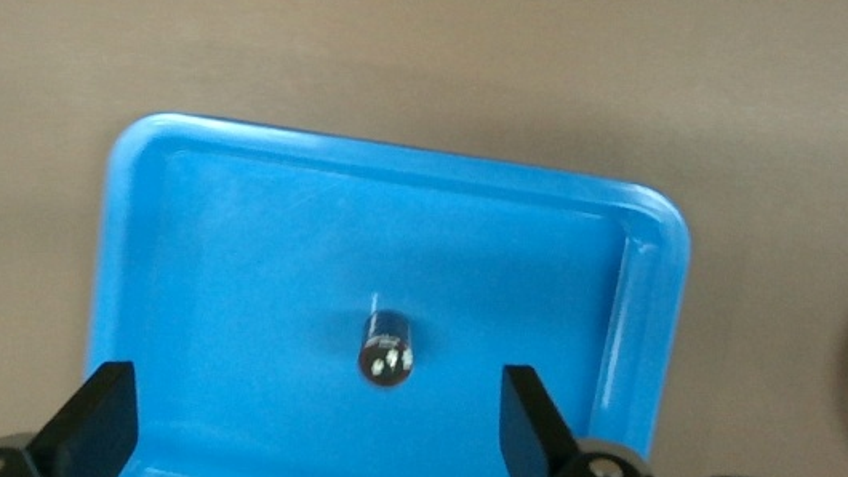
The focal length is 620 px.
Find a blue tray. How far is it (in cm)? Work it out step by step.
Position in the image: (258, 240)
Edge pixels: (93, 316), (662, 387)
Apparent size = √((662 - 93)² + (387 - 316)²) = 573 px
Physical size ≈ 33.5 cm
Depth = focal length · physical size / apparent size = 620 · 33.5 / 573 = 36.2 cm
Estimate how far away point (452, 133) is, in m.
0.371
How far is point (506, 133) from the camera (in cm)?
36.9
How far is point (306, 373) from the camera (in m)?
0.390
